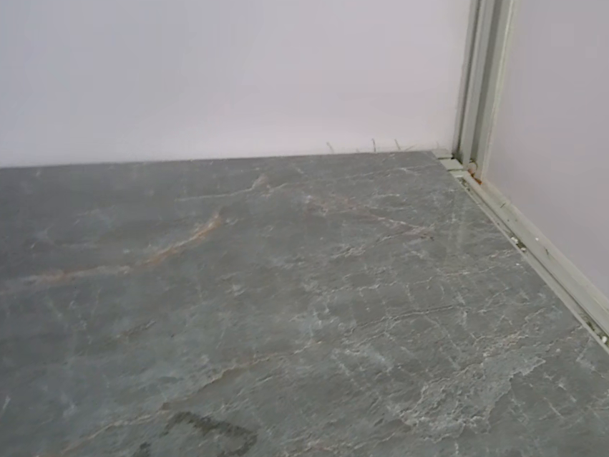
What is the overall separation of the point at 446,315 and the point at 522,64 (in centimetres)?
29.1

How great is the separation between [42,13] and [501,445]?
453 mm

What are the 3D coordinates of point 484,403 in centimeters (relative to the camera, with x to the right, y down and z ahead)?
(9.5, 8.7, 23.8)

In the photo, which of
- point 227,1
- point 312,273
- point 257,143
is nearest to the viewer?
point 312,273

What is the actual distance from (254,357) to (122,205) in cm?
19.0

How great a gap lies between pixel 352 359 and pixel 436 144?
356mm

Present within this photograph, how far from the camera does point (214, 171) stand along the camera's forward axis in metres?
0.47

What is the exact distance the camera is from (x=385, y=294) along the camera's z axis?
0.32m

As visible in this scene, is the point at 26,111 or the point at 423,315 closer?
the point at 423,315

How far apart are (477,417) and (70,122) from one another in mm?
420

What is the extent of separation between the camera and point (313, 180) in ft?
1.49

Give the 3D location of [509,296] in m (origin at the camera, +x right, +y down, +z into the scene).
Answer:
(0.141, 0.044, 0.309)

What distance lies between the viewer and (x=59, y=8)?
45.7cm

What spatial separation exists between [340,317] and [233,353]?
6.3 cm

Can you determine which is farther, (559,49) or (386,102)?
(386,102)

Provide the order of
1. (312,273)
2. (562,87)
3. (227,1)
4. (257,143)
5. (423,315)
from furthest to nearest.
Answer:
1. (257,143)
2. (227,1)
3. (562,87)
4. (312,273)
5. (423,315)

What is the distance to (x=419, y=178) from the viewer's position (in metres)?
0.46

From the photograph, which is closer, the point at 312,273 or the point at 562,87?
the point at 312,273

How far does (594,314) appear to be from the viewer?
1.022ft

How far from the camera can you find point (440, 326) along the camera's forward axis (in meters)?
0.29

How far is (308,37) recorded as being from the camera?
1.603 feet

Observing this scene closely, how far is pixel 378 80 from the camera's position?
1.691ft

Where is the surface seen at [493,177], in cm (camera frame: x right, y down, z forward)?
(21.6, -5.6, 52.1)
